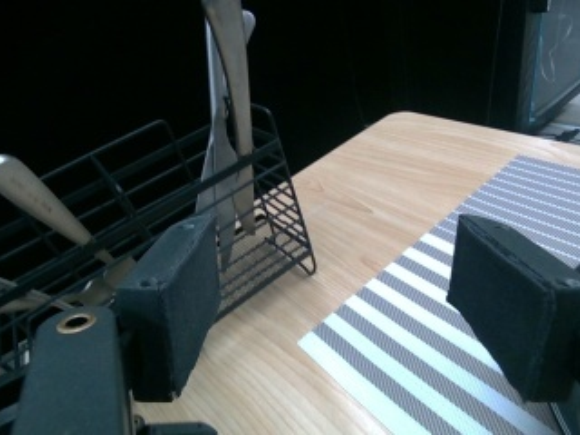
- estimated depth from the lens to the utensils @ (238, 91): 8.1 in.
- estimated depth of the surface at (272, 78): 46.0 in.
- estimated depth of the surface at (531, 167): 14.7 in.
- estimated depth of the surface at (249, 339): 11.8 in.
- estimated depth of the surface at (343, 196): 16.3 in.
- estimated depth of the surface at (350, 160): 18.4 in.
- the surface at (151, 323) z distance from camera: 2.9 in.
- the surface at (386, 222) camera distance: 14.4 in.
